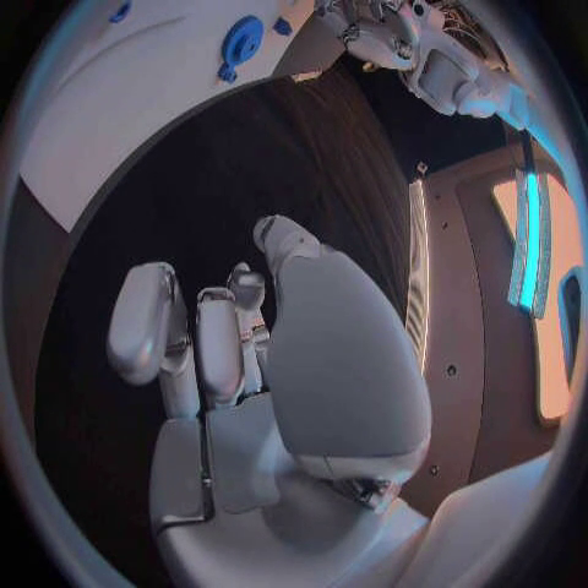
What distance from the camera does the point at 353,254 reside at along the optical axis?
1005 mm
